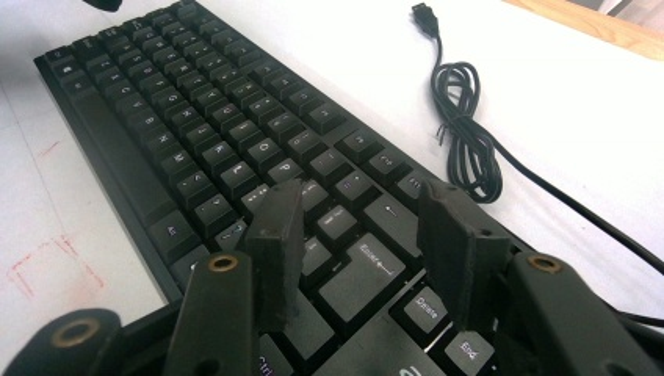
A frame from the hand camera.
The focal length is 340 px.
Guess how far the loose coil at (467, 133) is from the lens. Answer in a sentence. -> The picture puts the loose coil at (467, 133) at a depth of 7.6 inches.
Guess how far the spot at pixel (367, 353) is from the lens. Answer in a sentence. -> The picture puts the spot at pixel (367, 353) at a depth of 4.8 inches.
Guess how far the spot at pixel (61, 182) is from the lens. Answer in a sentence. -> The picture puts the spot at pixel (61, 182) at a depth of 7.5 inches.
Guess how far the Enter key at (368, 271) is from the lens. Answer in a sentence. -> The picture puts the Enter key at (368, 271) at a depth of 5.3 inches.
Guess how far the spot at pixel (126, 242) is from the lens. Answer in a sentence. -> The picture puts the spot at pixel (126, 242) at a depth of 6.6 inches.
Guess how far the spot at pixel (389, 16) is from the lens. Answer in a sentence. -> The picture puts the spot at pixel (389, 16) at a depth of 11.8 inches.
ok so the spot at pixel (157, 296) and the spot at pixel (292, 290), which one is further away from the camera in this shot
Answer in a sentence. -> As for the spot at pixel (157, 296) and the spot at pixel (292, 290), the farther away is the spot at pixel (157, 296).
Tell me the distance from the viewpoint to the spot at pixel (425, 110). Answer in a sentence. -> The camera depth at the spot at pixel (425, 110) is 8.9 inches.
